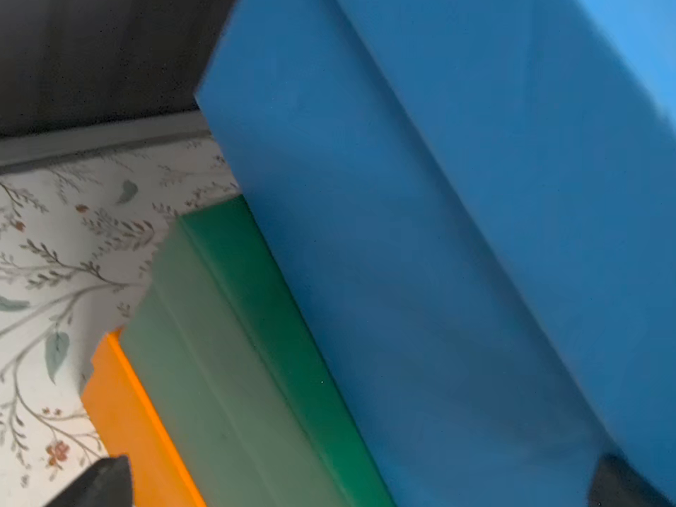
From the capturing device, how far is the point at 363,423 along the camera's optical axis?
0.151 m

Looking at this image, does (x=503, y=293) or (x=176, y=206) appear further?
(x=176, y=206)

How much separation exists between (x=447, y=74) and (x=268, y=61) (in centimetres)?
5.8

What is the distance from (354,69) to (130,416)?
0.228 m

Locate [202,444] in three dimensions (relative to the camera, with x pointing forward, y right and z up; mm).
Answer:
(213, -57, -75)

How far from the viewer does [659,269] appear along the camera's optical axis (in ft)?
0.245

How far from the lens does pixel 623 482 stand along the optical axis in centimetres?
8.6

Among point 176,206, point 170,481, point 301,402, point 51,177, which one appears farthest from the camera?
point 176,206

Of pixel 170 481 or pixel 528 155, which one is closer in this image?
pixel 528 155

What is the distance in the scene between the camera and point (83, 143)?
16.39 inches

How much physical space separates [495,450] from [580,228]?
0.192 ft

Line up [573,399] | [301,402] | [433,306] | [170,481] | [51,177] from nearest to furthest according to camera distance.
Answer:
[573,399] < [433,306] < [301,402] < [170,481] < [51,177]

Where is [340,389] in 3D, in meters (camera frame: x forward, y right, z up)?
(0.156, 0.001, -0.040)

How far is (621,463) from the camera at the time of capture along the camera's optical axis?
90 millimetres

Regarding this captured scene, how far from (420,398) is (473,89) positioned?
0.253 ft

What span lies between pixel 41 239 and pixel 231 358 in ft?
0.894

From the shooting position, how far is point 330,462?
0.150 m

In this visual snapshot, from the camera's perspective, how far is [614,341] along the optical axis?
82 mm

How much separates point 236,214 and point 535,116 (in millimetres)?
111

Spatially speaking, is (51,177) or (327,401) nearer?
(327,401)

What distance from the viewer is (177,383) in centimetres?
20.8

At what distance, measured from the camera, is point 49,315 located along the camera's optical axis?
1.129 feet

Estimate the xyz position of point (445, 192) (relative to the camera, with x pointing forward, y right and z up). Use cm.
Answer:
(10.1, 2.4, 1.3)
